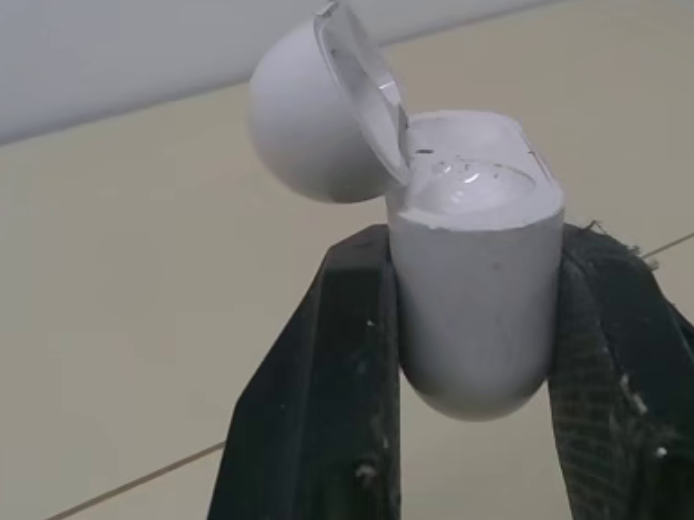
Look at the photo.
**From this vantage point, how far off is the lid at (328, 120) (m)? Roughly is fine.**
0.07 m.

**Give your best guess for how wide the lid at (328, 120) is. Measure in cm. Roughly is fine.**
2 cm.

